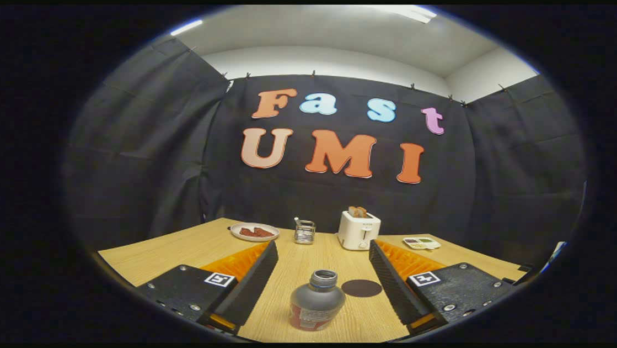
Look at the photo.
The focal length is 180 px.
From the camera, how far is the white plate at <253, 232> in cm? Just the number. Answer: 76.7
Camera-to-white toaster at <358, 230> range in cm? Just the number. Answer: 66.8
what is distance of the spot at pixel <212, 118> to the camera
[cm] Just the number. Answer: 109.0
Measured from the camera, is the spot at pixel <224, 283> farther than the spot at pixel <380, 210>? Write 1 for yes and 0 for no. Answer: 0
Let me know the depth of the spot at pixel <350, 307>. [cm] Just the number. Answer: 28.8
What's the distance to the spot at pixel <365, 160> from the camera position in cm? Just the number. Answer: 103.2
